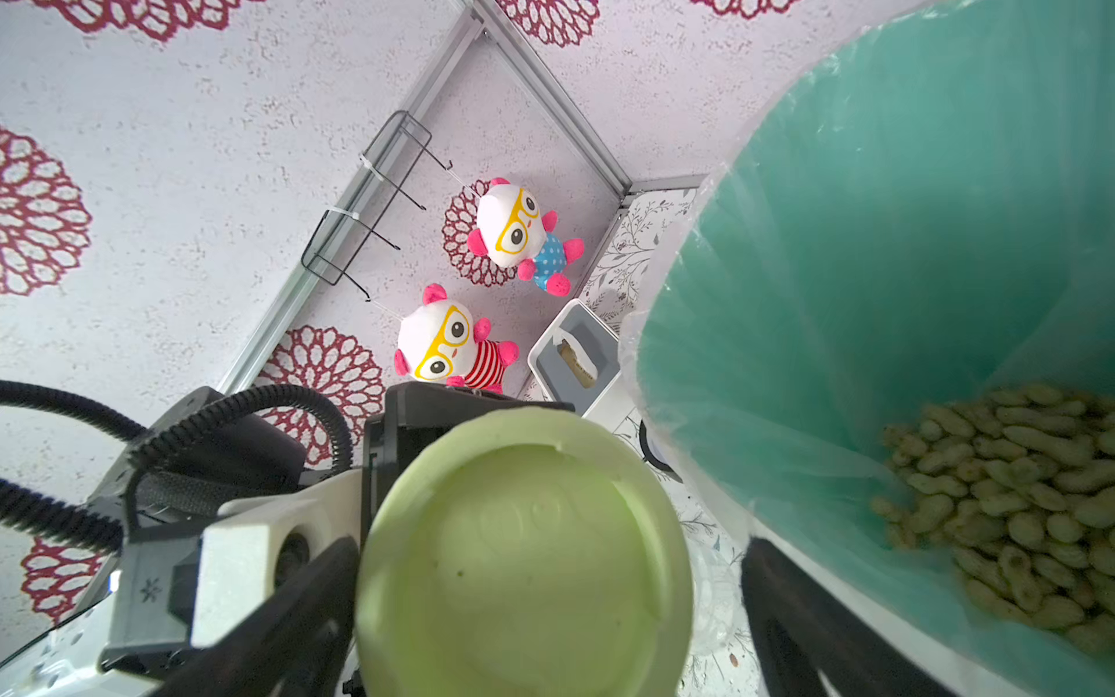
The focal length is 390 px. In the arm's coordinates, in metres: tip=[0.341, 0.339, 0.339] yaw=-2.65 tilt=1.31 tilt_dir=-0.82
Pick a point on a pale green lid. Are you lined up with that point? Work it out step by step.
Pale green lid: at (525, 555)
Spot straight below the gripper: (555, 563)
Gap right in the image: about 0.001 m
Gap up in the image: about 0.000 m
Image right, in the arm's axes = (cos(yaw), sin(yaw)) = (cos(-2.65), sin(-2.65)) = (-0.882, -0.472)
Image up, in the arm's axes = (-sin(yaw), cos(yaw)) = (0.472, -0.882)
Move = gap right * image right + gap up * image up = 0.001 * (-0.882, -0.472) + 0.000 * (0.472, -0.882) = (-0.001, 0.000) m
New position = tip + move = (0.341, 0.339) + (-0.001, 0.000) = (0.340, 0.339) m
Length of the move = sqrt((-0.001)^2 + 0.000^2) = 0.001 m
Lined up (within 0.02 m)? 0.001 < 0.02, so yes
